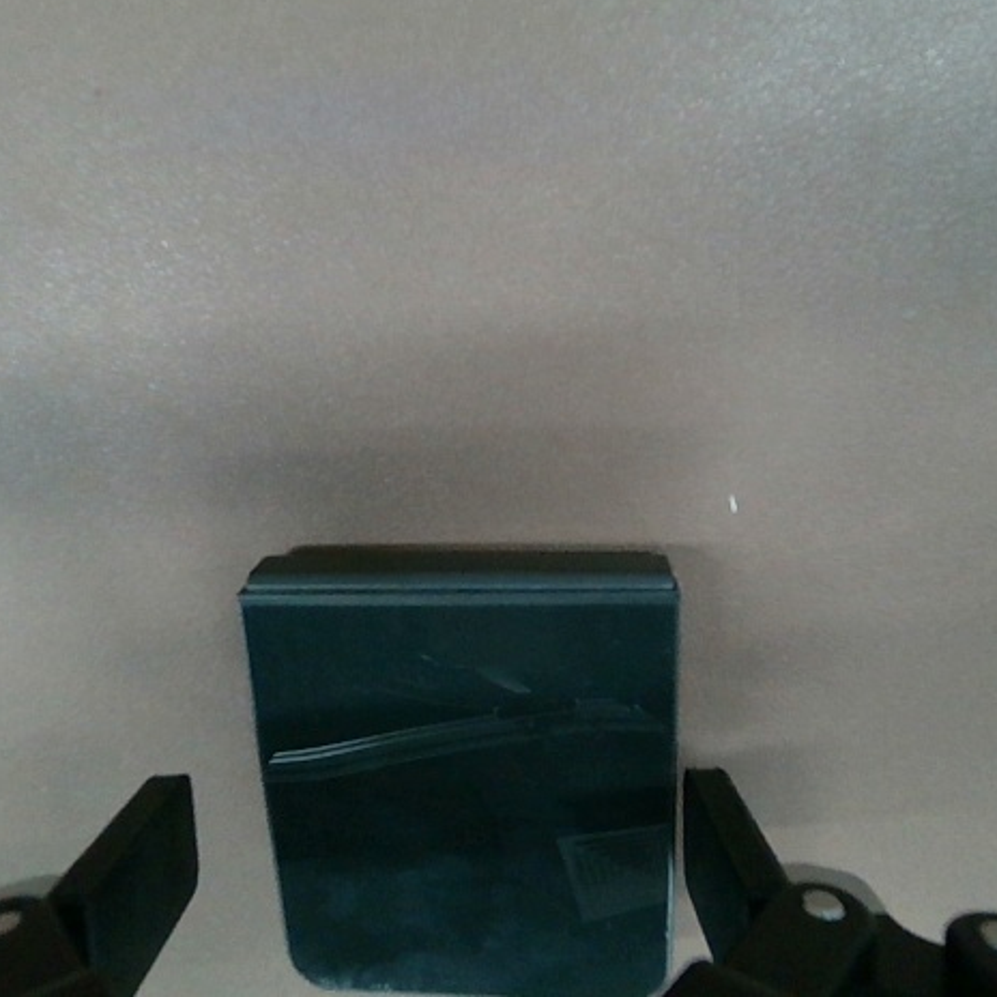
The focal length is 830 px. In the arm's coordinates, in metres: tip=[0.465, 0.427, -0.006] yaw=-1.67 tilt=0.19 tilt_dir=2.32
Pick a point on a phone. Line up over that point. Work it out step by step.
Phone: at (458, 763)
Going straight down, the gripper lands at: (440, 787)
Offset right in the image ≈ 0.007 m
Offset up in the image ≈ 0.020 m
Image right, in the arm's axes = (cos(yaw), sin(yaw)) = (cos(-1.67), sin(-1.67)) = (-0.099, -0.995)
Image up, in the arm's axes = (-sin(yaw), cos(yaw)) = (0.995, -0.099)
Move = offset right · image right + offset up · image up = 0.007 · (-0.099, -0.995) + 0.020 · (0.995, -0.099) = (0.019, -0.009) m
Target = tip + move = (0.465, 0.427) + (0.019, -0.009) = (0.484, 0.418) m
Distance to move = √(0.019² + (-0.009)²) = 0.021 m
Lined up before the move (within 0.02 m)? 0.021 ≥ 0.02, so no
